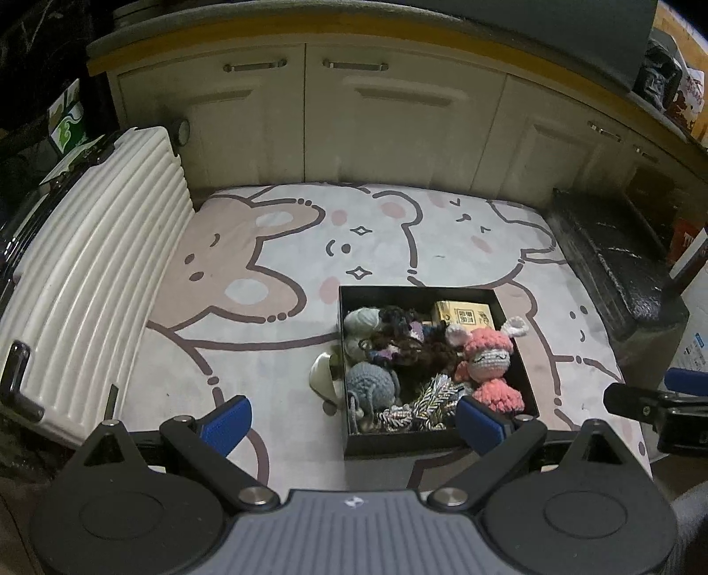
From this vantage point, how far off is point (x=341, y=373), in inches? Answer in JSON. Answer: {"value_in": 13.9}
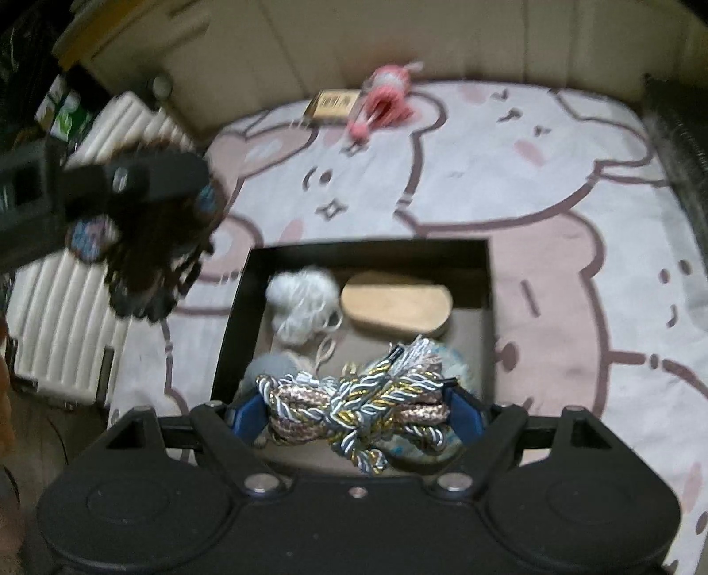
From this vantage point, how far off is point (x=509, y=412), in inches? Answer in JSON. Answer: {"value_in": 3.4}
